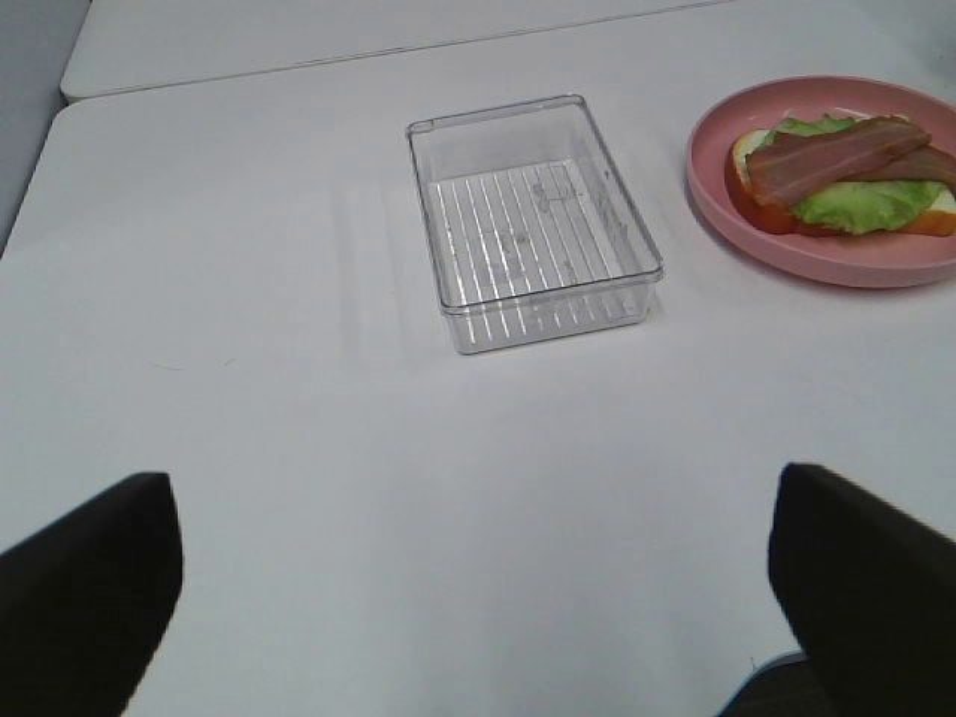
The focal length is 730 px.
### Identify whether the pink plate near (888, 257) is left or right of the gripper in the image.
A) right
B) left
A

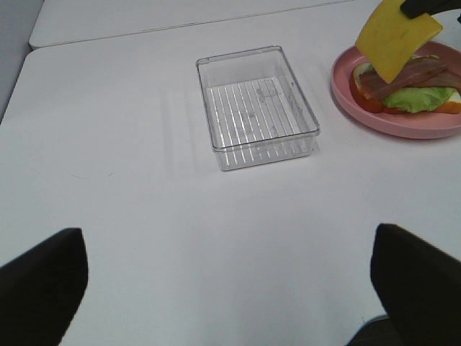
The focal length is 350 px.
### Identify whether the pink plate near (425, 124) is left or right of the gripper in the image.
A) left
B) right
B

